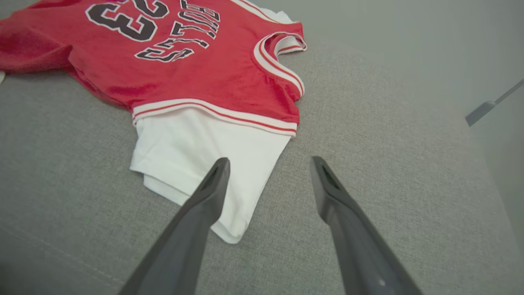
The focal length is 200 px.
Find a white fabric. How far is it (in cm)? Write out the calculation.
Location: (186, 138)
Edges: (137, 130), (262, 190)
Apparent span = √((262 - 137)² + (190 - 130)²) = 139 px
Actual span ≈ 12.4 cm
Distance from the camera = focal length · actual span / apparent span = 200 · 12.4 / 139 = 17.8 cm
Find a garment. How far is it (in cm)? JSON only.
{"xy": [172, 57], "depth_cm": 24.9}
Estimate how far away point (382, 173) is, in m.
0.218
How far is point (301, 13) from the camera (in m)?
0.673
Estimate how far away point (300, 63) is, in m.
0.307
